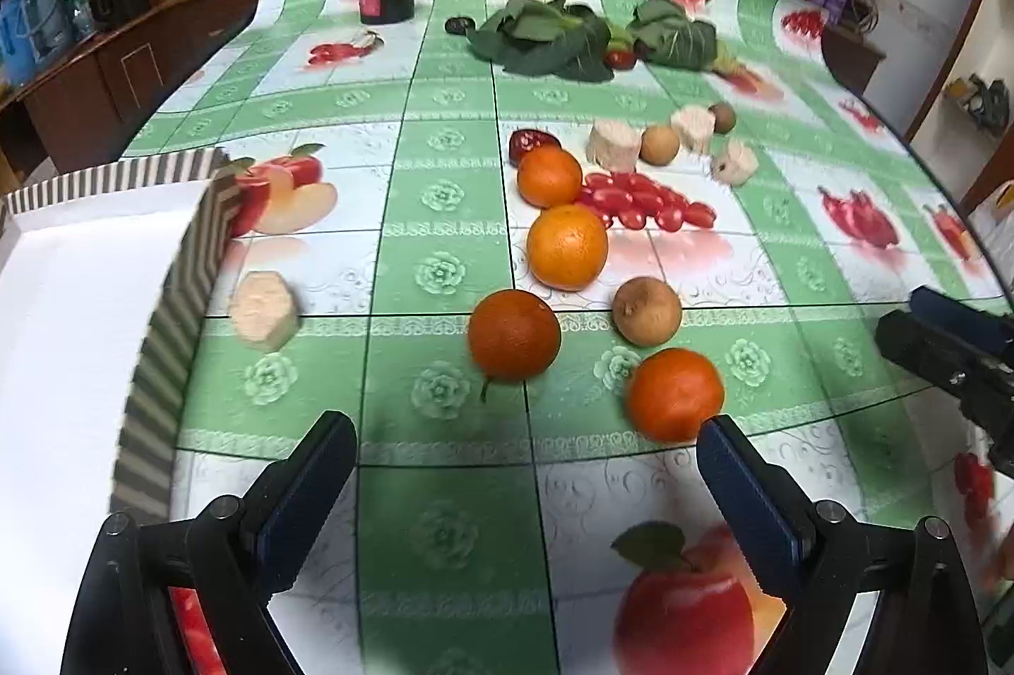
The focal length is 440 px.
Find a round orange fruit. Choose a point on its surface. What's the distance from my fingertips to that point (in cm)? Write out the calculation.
Where the fingertips would meet: at (524, 417), depth ≈ 13.1 cm
Round orange fruit: at (568, 246), depth ≈ 16.0 cm
Forward = object depth - fingertip depth = 16.0 - 13.1 = 2.9 cm
Right of the fingertips ≈ 1.6 cm
Down from the fingertips ≈ -5.6 cm
Straight-line distance = sqrt(forward^2 + right^2 + down^2) = sqrt(2.9^2 + 1.6^2 + (-5.6)^2) = 6.5 cm
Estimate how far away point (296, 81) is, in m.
0.274
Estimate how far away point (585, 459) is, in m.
0.139
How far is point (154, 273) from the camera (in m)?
0.155
